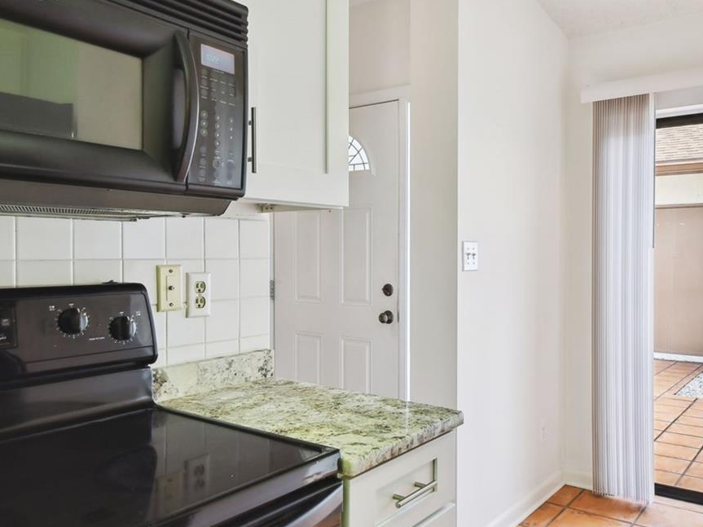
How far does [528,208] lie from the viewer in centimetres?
292

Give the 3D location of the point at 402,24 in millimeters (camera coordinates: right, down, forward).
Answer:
(274, -1224, 2904)

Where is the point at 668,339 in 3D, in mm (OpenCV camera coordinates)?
(2015, 478, 3520)

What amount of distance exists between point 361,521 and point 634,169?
8.54ft

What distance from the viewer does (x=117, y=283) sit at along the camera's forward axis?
136cm

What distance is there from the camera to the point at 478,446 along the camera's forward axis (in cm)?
247

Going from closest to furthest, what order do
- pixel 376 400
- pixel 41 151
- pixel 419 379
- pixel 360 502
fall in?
pixel 41 151, pixel 360 502, pixel 376 400, pixel 419 379

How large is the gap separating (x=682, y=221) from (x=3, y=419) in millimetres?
3423

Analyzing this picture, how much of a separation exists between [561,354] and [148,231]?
2683mm

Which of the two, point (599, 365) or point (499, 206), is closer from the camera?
point (499, 206)

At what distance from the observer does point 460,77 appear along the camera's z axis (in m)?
2.29

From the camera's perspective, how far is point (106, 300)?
4.26 feet

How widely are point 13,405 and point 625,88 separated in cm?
306

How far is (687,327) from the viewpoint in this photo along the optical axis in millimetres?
3434

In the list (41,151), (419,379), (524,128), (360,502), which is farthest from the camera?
(524,128)

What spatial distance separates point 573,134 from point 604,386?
4.80 feet

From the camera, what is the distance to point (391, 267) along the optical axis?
9.82ft

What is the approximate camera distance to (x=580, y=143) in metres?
3.29

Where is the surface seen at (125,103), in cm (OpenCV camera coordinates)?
(-39, -28, 105)

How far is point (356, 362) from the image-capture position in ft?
10.2

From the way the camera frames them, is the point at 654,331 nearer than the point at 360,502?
No

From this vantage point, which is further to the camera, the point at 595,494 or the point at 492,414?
the point at 595,494

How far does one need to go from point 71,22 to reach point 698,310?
3562 millimetres
